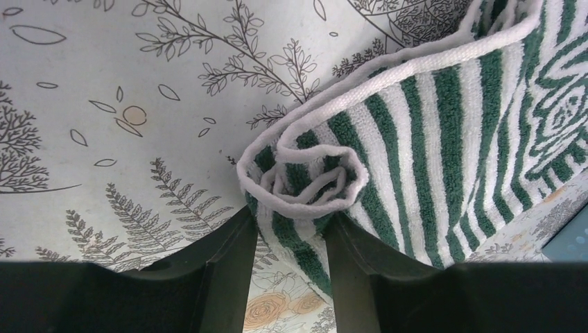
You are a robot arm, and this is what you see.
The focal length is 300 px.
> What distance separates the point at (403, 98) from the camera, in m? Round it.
0.13 m
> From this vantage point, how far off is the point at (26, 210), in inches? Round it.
4 in
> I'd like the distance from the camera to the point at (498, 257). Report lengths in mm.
365 mm
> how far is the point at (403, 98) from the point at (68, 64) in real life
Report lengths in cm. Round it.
12 cm
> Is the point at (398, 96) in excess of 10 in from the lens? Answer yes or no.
no
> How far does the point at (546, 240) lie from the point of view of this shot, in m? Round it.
0.41 m
